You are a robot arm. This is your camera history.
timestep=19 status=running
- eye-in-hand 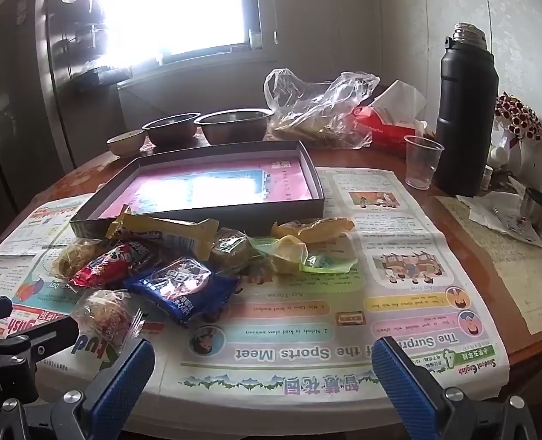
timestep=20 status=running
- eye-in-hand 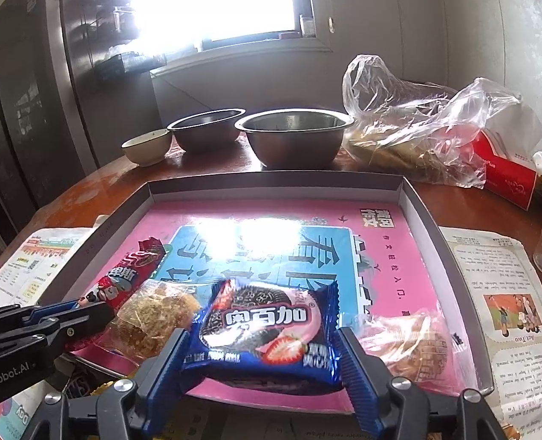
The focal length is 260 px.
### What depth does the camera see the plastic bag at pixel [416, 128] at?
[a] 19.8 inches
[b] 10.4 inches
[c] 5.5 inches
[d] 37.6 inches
[b] 10.4 inches

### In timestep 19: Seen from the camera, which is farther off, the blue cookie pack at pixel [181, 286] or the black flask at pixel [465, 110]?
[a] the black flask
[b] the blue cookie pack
[a] the black flask

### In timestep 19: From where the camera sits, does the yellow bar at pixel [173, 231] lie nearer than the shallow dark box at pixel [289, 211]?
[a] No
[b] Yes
[b] Yes

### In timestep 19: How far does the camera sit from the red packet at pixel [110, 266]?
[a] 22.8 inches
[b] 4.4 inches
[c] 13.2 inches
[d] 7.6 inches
[d] 7.6 inches

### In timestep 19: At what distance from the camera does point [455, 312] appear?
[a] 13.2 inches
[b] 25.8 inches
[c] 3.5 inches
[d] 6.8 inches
[d] 6.8 inches

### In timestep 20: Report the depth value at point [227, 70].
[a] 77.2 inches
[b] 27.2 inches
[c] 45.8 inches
[c] 45.8 inches

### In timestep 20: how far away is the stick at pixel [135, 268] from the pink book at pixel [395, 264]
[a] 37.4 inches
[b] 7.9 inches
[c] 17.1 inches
[b] 7.9 inches

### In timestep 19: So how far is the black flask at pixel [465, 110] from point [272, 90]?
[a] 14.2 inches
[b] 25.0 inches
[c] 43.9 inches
[a] 14.2 inches

